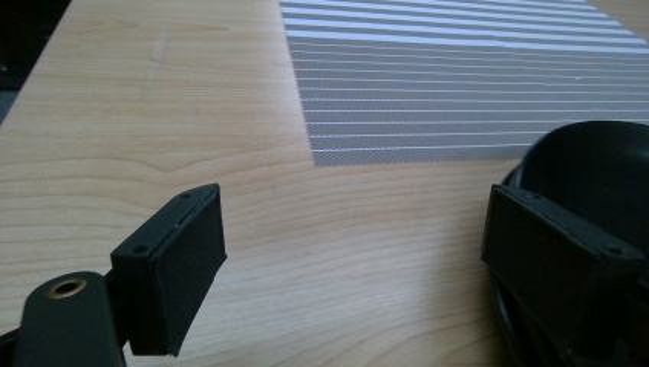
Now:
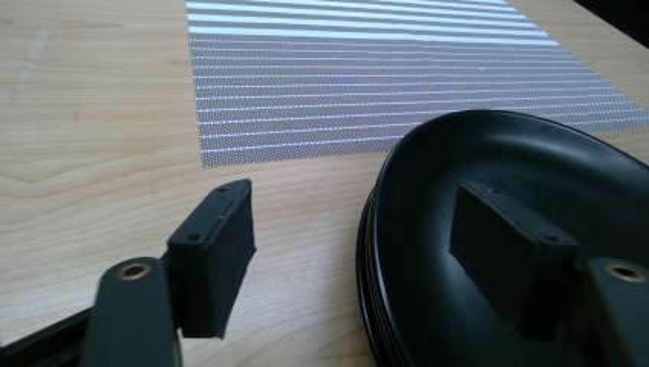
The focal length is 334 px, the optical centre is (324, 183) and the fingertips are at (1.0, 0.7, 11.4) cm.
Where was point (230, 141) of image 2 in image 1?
[337, 142]
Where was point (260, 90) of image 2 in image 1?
[360, 94]
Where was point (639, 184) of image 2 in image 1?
out of view
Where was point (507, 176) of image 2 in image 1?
[632, 193]
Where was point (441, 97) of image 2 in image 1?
[538, 106]
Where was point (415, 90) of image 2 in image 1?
[511, 99]
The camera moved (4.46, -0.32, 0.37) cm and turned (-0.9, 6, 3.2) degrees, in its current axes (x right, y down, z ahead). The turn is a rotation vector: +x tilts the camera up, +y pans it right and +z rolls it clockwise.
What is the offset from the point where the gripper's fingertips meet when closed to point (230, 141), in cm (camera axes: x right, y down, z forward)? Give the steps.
Match in image 1: (337, 142)
Lens distortion: small
With the camera's turn undone = (337, 142) rotated by (0.9, -6, -3.2) degrees = (300, 137)
Disparity in x = 300 - 230 = 70 px
Pixels from centre = 300 - 324 = -24 px
Depth = (focal length * move right - pixels from centre * move ahead) / disparity = (334 * 4.46 - (-24) * 0.37) / 70 = (1489.64 - (-8.88)) / 70 = 1498.52 / 70 = 21.4 cm
Right of the camera = (x - centre x) * depth / focal length = (230 - 324) * 21.4 / 334 = -6.0 cm
Down from the camera = (y - centre y) * depth / focal length = (141 - 183) * 21.4 / 334 = -2.7 cm
Offset = (right, down, depth) - fingertips = (-6.0, -2.7, 21.4) - (1.0, 0.7, 11.4) = (-7.0, -3.4, 10.0) cm
Would closing now pinch that exact spot? no
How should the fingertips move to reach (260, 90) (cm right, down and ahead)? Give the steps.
Match in image 1: (360, 94)
Lens distortion: small
With the camera's turn undone = (360, 94) rotated by (0.9, -6, -3.2) degrees = (320, 88)
Disparity in x = 320 - 260 = 60 px
Pixels from centre = 320 - 324 = -4 px
Depth = (focal length * move right - pixels from centre * move ahead) / disparity = (334 * 4.46 - (-4) * 0.37) / 60 = (1489.64 - (-1.48)) / 60 = 1491.12 / 60 = 24.9 cm
Right of the camera = (x - centre x) * depth / focal length = (260 - 324) * 24.9 / 334 = -4.8 cm
Down from the camera = (y - centre y) * depth / focal length = (90 - 183) * 24.9 / 334 = -6.9 cm
Offset = (right, down, depth) - fingertips = (-4.8, -6.9, 24.9) - (1.0, 0.7, 11.4) = (-5.8, -7.6, 13.5) cm
Would closing now pinch that exact spot? no
